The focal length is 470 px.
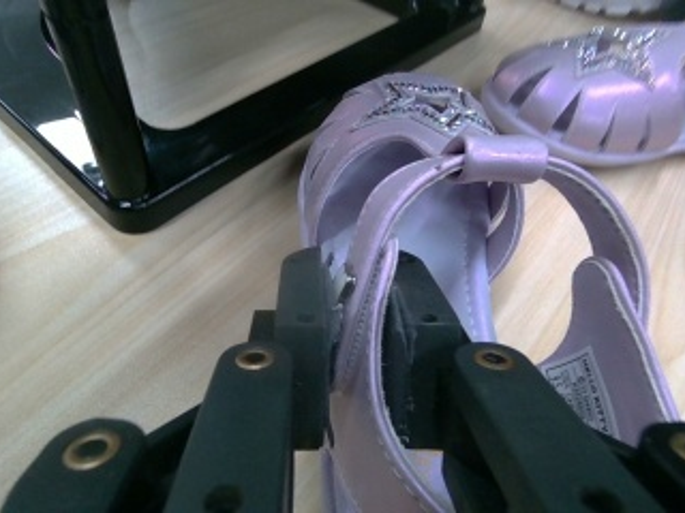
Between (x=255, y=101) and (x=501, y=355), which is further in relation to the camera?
(x=255, y=101)

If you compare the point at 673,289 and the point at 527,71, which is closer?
the point at 673,289

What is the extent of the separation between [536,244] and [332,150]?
0.341 feet

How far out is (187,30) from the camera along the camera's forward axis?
0.856 ft

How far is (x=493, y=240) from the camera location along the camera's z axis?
13.9 cm

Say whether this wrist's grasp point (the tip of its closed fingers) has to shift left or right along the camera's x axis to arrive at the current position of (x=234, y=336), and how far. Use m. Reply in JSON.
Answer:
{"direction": "left", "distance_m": 0.036}

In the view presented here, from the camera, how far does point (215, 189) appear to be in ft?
0.614

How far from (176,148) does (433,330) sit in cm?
14.5

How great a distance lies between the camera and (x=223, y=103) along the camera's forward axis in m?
0.225

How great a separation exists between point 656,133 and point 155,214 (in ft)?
0.710

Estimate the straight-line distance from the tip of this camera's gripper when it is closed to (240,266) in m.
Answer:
0.067

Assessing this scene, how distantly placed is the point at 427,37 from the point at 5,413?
26.5 centimetres

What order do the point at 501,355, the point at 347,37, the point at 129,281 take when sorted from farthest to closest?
the point at 347,37, the point at 129,281, the point at 501,355

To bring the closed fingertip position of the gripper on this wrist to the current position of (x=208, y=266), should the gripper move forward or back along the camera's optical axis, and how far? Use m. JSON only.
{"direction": "forward", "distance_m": 0.053}

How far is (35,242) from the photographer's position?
0.162m

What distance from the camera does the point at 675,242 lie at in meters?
0.207

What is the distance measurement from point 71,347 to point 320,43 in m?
0.214

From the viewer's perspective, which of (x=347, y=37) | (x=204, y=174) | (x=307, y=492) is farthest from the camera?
(x=347, y=37)

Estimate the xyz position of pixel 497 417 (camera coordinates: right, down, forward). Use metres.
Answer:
(0.019, 0.020, 0.060)

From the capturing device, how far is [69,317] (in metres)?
0.147

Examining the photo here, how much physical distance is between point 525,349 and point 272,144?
0.129 m

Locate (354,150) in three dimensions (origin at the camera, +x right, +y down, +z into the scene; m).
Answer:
(0.003, -0.028, 0.125)

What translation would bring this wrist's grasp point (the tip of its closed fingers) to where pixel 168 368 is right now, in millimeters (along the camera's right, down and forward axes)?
(-55, 28, 28)

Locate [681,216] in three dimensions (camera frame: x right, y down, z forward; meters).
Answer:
(0.150, -0.018, 0.218)

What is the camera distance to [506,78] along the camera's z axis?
21.6 centimetres

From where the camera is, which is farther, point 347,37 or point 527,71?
point 347,37

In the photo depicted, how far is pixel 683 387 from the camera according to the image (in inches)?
6.43
